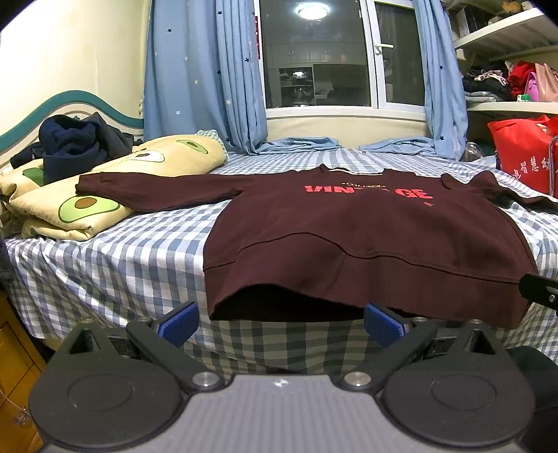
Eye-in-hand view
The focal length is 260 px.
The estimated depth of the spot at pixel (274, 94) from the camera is one hundred seventy centimetres.
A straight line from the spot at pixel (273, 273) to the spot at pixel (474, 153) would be one hundred fifty-seven centimetres long.
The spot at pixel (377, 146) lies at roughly one hundred fifty-two centimetres from the camera.
